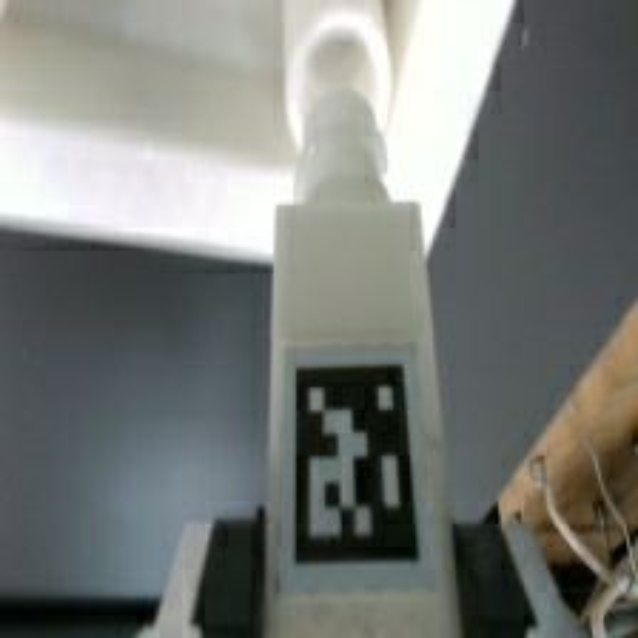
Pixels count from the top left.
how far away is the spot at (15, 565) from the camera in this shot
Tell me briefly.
That's 36.1 centimetres.
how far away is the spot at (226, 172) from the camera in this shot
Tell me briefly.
That's 15.2 centimetres.
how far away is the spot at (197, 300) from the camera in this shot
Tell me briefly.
That's 22.6 centimetres.
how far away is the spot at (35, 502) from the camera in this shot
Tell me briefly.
That's 31.3 centimetres.
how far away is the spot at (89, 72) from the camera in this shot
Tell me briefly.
That's 15.0 centimetres.
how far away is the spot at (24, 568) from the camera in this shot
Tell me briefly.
That's 36.4 centimetres.
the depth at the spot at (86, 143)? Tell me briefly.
Close to 14.4 centimetres.
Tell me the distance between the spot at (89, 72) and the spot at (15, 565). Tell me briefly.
I get 31.4 centimetres.
